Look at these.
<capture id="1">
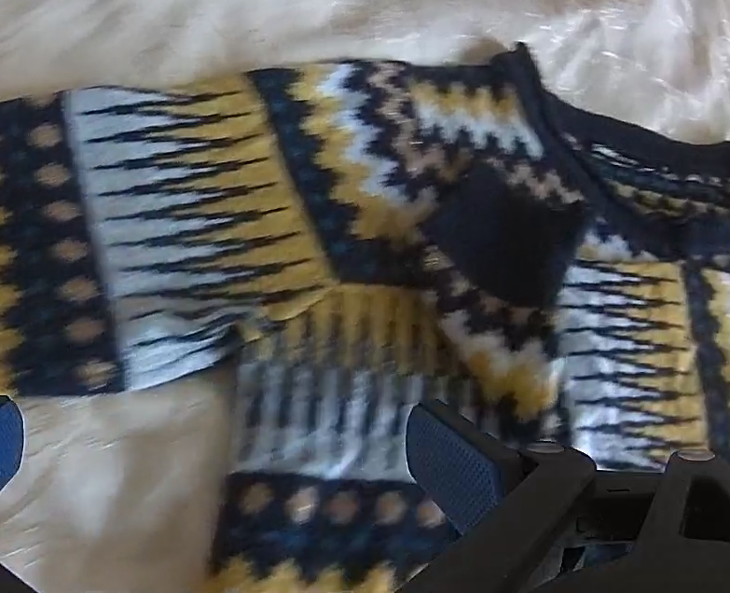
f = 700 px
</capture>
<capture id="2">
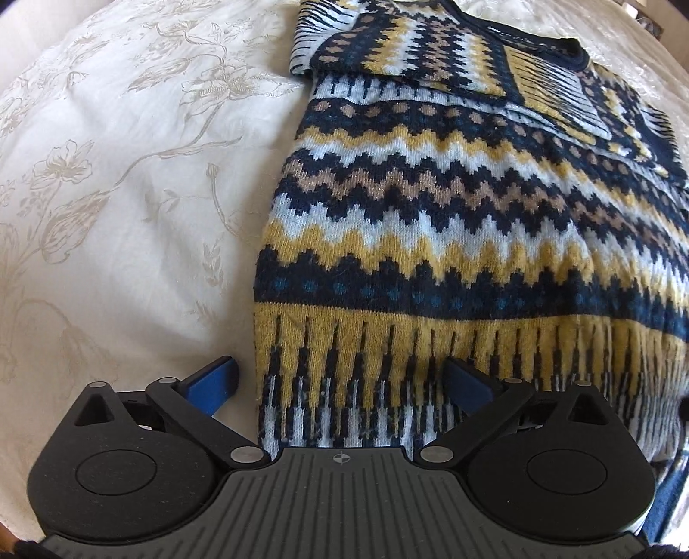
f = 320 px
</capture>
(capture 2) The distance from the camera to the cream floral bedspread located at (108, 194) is 15.3 centimetres.
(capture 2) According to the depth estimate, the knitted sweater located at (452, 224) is 14.1 centimetres from the camera.
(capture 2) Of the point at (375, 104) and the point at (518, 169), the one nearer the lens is the point at (518, 169).
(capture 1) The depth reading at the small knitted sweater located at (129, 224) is 26.1 centimetres.
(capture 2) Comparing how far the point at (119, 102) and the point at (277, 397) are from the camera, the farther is the point at (119, 102).
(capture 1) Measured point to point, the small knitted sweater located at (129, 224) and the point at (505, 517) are 21.5 centimetres apart.
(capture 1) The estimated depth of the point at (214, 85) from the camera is 29.9 centimetres.
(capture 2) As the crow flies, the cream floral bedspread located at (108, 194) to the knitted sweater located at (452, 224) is 19.8 centimetres.
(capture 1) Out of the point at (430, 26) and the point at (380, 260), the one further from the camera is the point at (430, 26).
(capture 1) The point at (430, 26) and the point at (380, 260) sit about 15.4 centimetres from each other.
